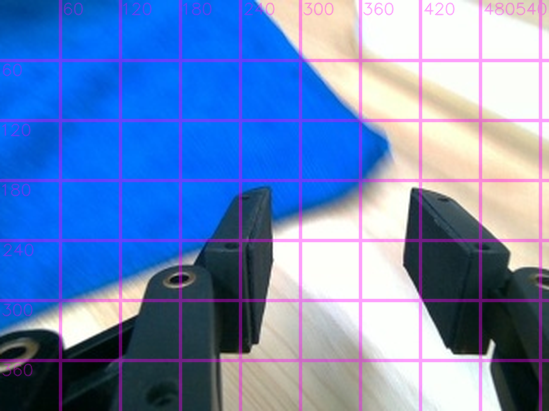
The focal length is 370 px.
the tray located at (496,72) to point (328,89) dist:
96 millimetres.
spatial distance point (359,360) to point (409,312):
26 millimetres.
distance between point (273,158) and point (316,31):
125 millimetres.
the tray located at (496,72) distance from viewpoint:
200 millimetres.
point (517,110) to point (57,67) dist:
264 millimetres.
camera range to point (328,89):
211 millimetres.
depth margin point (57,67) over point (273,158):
56 millimetres.
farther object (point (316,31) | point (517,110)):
Point (316,31).
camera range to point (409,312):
134 millimetres.
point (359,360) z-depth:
126 millimetres.
